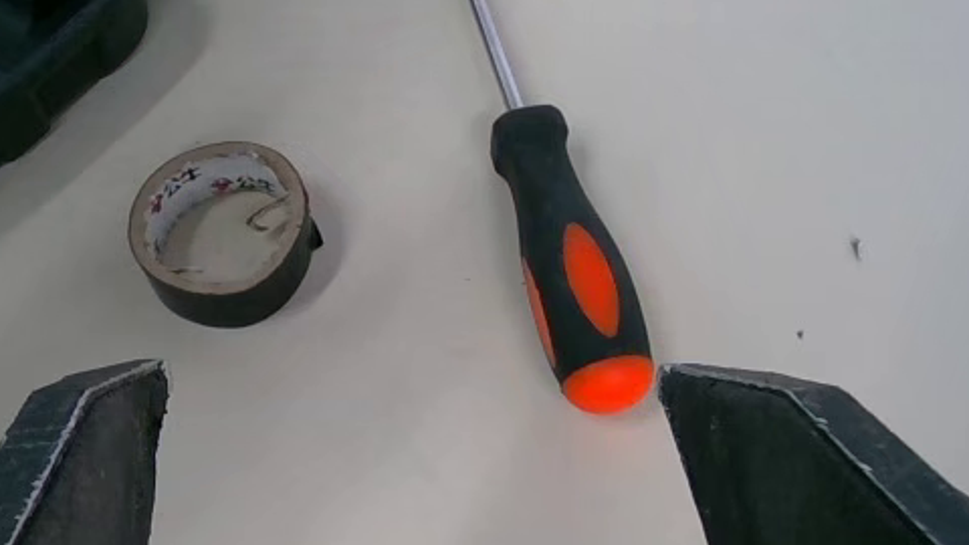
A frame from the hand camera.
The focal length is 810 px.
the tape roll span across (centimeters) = 5.0
